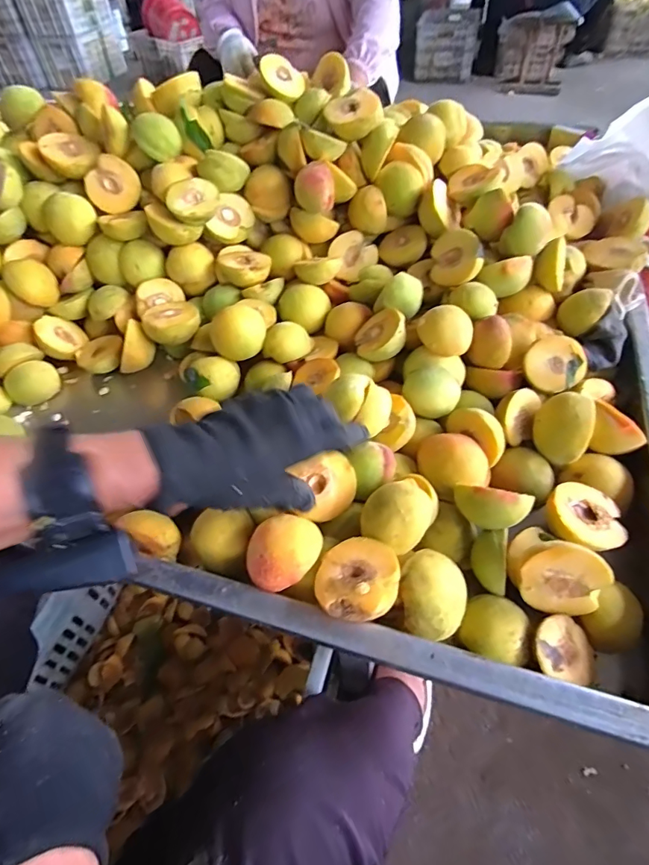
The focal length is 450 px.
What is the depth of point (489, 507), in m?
0.350
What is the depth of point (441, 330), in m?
0.450
